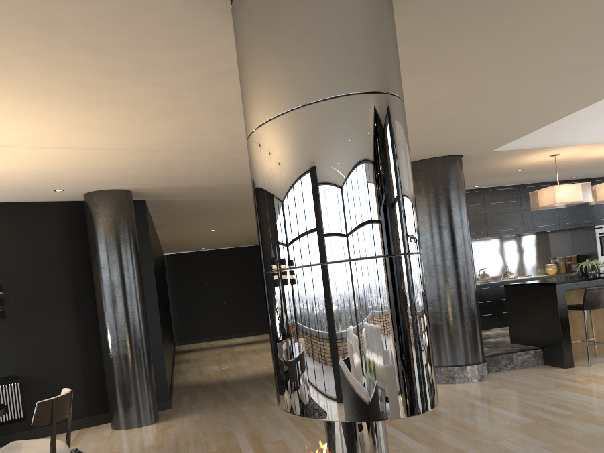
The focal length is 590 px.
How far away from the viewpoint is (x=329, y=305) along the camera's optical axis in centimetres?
218

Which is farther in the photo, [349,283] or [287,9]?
[287,9]

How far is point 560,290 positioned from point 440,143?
2528 mm

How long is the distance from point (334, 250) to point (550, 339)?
624cm

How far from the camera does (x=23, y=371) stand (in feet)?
21.5

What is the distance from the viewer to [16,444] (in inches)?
171

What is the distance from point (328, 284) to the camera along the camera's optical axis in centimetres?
219

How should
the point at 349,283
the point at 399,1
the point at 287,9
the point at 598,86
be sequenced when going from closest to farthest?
the point at 349,283 < the point at 287,9 < the point at 399,1 < the point at 598,86

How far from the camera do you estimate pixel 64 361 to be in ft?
22.4

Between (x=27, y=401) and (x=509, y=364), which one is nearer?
(x=27, y=401)

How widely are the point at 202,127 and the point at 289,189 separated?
265cm

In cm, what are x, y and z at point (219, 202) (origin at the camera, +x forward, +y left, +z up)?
(875, 121, 34)

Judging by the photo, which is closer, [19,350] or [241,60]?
[241,60]

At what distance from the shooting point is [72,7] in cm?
268

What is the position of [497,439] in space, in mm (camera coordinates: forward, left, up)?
(4615, -1563, -1699)

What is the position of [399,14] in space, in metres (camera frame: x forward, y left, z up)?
(3.18, -0.50, 1.08)

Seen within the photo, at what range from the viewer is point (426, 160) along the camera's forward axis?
7291 millimetres

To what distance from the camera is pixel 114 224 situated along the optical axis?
265 inches

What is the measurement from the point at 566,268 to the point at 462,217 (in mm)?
5390

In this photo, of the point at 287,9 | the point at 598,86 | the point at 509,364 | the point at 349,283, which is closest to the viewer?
the point at 349,283

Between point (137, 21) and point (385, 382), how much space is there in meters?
2.02

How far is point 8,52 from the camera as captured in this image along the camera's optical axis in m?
3.03

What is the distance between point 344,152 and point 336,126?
4.0 inches
